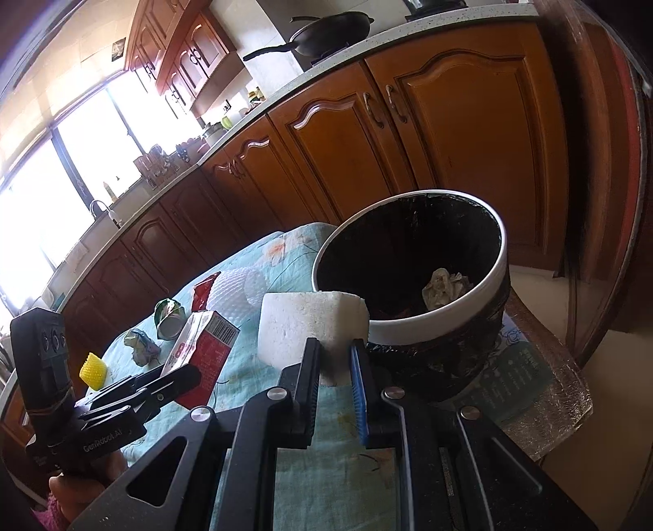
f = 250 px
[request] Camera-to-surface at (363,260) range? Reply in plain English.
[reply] It's about 12.8 inches away.
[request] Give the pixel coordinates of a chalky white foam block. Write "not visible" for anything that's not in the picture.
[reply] (310,323)
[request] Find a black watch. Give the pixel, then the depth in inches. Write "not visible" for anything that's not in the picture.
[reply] not visible
